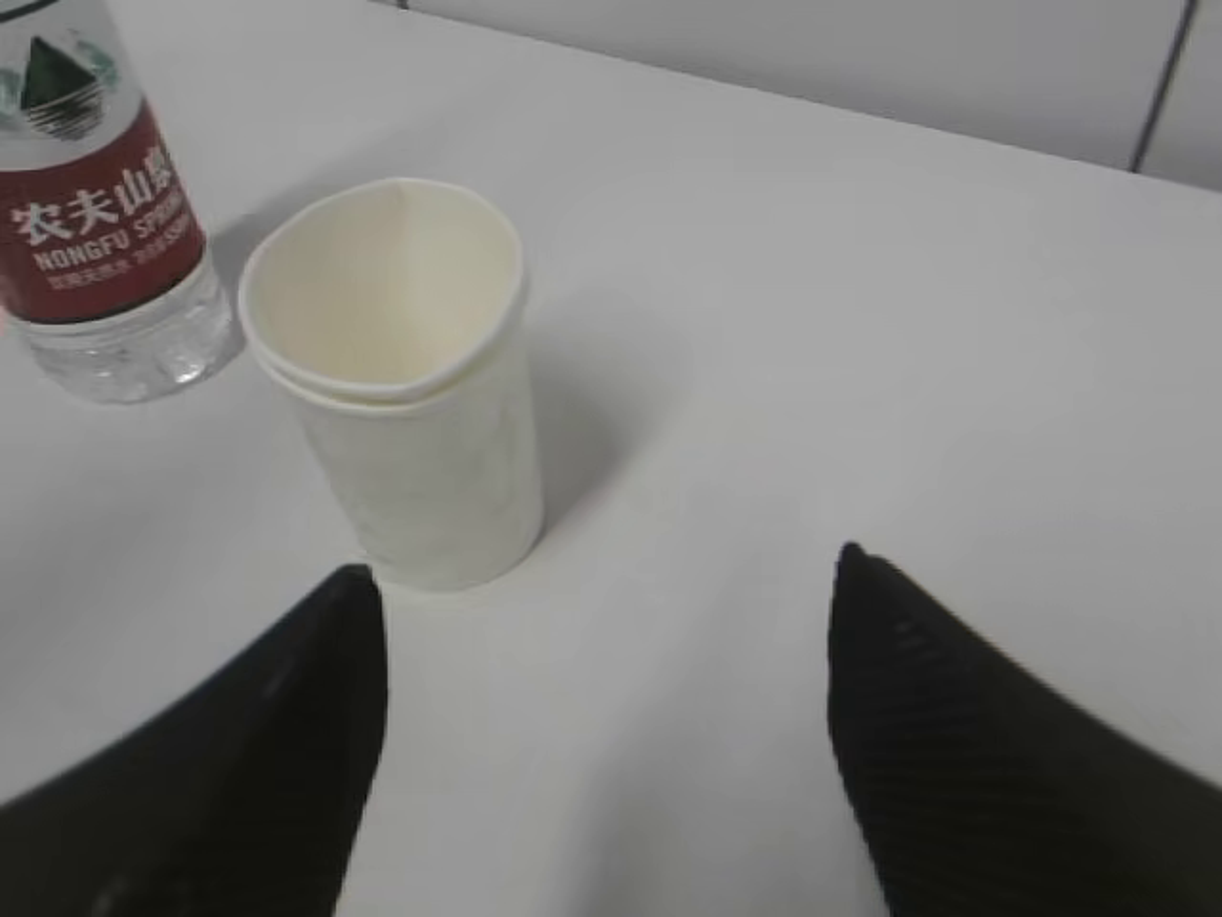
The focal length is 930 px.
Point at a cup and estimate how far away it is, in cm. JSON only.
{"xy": [384, 300], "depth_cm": 24.5}
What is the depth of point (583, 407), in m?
0.314
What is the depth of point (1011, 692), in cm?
8.6
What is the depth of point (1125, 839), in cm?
6.4
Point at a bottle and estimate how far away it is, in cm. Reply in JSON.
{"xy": [111, 295], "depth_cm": 29.0}
